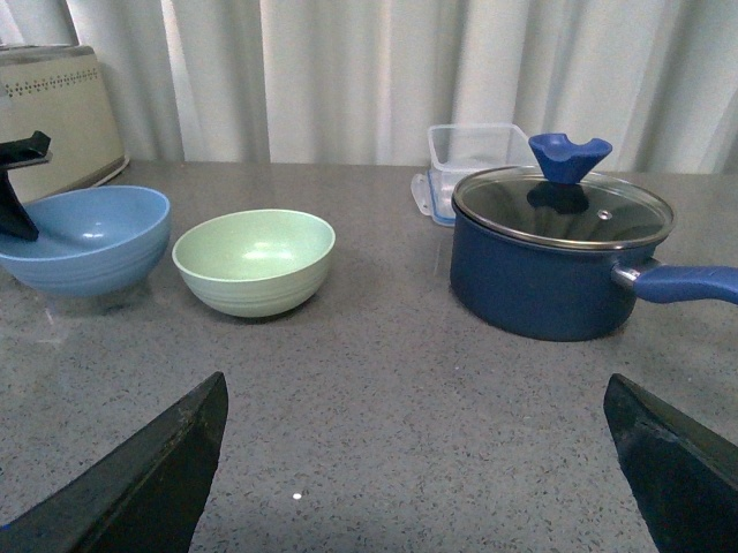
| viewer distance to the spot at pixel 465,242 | 14.6 in |
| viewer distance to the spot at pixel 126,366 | 13.1 in |
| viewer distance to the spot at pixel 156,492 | 2.8 in |
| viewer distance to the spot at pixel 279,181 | 27.2 in |
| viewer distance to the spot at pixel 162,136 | 30.7 in |
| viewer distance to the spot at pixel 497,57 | 25.4 in |
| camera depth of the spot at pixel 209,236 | 16.3 in |
